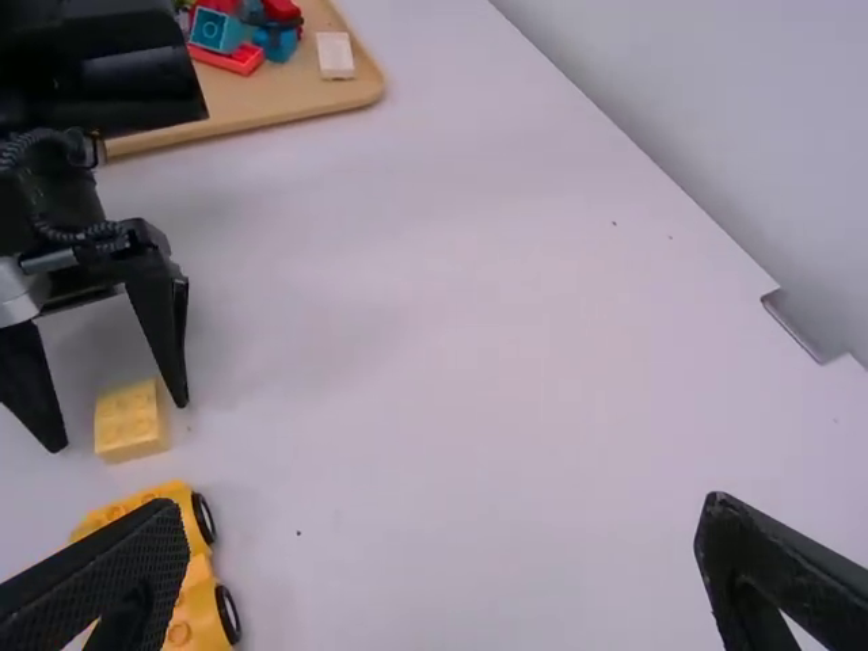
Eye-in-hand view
Operator: How far must I translate sideways so my jaws align with the small yellow block in inches?
Robot: left: 6.5
Operator: How far left or right should I steer the arm to line up with the yellow car in inches?
Robot: left: 4.0
Operator: if the hand moves 2 inches straight ahead, does it still fall short of the yellow car
Return a boolean.
Robot: True
